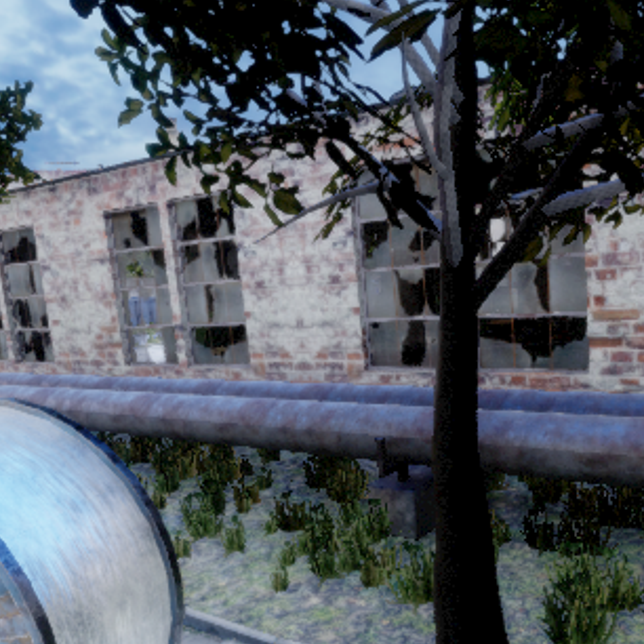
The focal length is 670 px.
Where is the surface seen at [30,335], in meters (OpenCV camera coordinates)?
(-8.00, 0.51, 20.61)

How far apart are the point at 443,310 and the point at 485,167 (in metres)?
10.5

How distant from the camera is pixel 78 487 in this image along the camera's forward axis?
3.45 m

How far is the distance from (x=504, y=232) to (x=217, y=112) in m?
28.6

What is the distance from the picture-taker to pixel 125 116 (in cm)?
545

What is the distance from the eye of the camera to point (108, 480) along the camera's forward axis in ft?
11.8

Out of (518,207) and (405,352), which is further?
(518,207)

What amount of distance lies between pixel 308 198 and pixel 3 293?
386 inches

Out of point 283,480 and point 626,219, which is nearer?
point 626,219

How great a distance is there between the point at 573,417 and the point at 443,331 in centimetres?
202

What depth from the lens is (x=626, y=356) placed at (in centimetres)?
808

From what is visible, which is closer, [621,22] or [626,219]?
[621,22]

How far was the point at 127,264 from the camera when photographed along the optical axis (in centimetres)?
5677

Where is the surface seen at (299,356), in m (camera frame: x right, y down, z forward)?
(-0.30, 0.63, 11.72)

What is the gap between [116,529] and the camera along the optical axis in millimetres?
3444

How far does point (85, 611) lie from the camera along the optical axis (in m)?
3.11

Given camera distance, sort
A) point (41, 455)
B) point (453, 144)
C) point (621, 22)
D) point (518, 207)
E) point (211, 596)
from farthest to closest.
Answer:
point (518, 207) > point (211, 596) > point (453, 144) > point (41, 455) > point (621, 22)

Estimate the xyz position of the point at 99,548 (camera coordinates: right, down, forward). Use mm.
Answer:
(-1023, 1084, 3307)

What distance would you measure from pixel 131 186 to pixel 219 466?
717 centimetres

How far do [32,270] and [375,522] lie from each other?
16.9m

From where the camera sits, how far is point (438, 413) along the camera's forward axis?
13.7 ft

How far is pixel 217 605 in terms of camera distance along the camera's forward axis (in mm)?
5617

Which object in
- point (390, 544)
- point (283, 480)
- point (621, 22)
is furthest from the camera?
point (283, 480)
